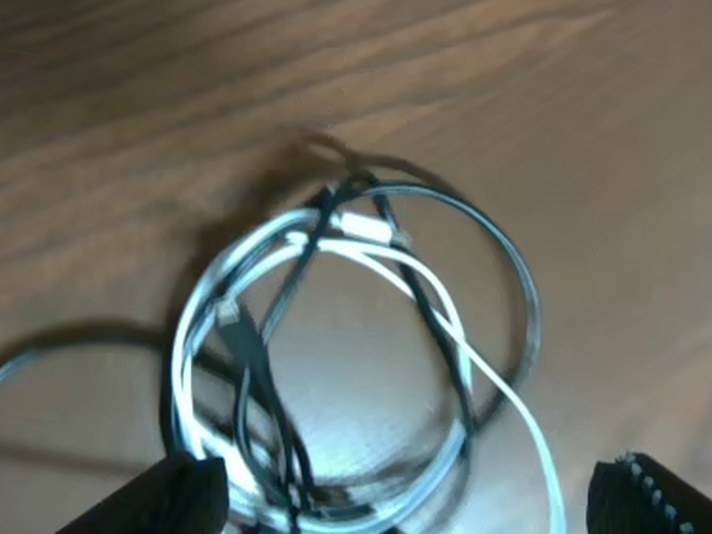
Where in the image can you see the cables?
(340, 357)

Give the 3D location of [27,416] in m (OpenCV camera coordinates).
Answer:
(-0.116, 0.053, 0.230)

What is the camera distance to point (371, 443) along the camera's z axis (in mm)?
262

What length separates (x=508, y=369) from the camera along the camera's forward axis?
0.909 feet

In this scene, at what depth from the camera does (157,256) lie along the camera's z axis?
0.240 meters

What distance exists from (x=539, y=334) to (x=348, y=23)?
0.160 metres

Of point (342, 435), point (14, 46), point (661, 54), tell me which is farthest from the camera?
point (661, 54)

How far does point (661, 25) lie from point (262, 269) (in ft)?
0.747

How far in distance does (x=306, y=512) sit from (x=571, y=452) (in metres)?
0.127

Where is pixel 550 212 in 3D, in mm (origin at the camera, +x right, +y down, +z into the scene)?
(90, -25, 281)

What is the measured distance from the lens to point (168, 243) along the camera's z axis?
24.1cm

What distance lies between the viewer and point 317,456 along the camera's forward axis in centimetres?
25.6

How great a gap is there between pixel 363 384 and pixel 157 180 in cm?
11.4

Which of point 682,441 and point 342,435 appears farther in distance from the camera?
point 682,441

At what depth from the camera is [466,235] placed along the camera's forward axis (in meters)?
0.270

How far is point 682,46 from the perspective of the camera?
29.7cm

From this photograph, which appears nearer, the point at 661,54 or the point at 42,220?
the point at 42,220

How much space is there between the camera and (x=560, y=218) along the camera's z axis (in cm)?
28.2
